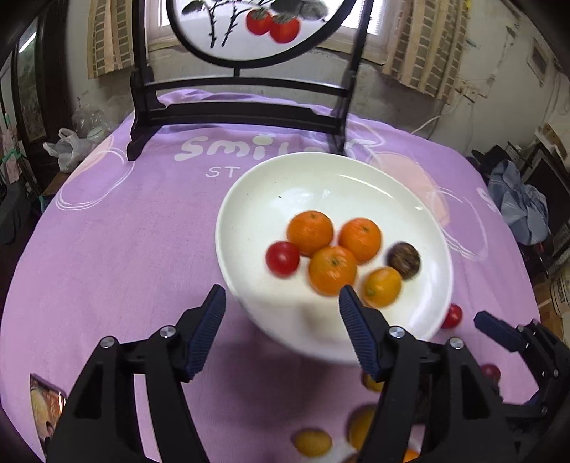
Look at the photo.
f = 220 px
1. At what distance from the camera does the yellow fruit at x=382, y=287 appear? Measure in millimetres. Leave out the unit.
159
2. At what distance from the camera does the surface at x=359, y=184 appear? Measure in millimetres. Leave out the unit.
274
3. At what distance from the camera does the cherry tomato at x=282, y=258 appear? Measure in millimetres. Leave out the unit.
179
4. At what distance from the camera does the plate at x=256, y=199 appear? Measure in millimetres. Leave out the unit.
237
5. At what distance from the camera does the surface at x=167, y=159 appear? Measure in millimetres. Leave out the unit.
284
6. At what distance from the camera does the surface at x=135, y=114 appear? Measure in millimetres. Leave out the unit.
267
